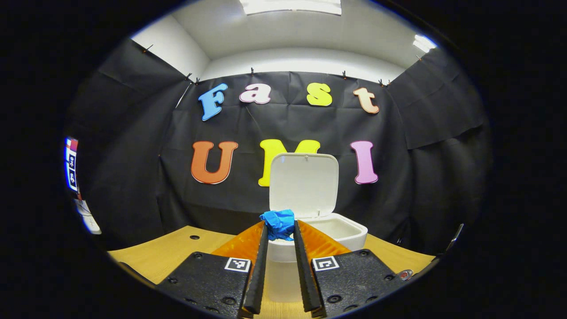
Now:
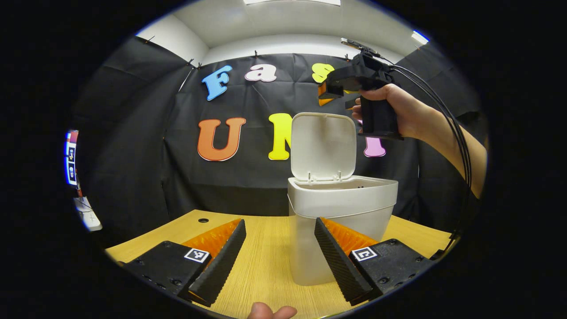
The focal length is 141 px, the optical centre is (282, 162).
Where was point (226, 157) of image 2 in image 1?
[217, 181]
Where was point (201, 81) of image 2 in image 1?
[197, 99]
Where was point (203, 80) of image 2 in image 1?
[200, 98]
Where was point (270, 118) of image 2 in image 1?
[261, 143]
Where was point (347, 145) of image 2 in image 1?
[328, 184]
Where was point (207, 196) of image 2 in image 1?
[199, 214]
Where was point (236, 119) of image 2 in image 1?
[228, 143]
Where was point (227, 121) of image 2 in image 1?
[220, 144]
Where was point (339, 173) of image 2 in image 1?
[317, 211]
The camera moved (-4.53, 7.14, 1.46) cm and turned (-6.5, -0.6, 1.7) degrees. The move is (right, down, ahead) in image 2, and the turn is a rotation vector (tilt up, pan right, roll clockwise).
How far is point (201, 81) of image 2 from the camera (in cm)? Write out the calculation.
Match in image 1: (197, 99)
Lens distortion: too large to triangulate
Depth ≈ 75.0 cm
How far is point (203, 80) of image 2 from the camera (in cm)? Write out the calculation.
Match in image 1: (200, 98)
Lens distortion: too large to triangulate
Depth ≈ 75.6 cm
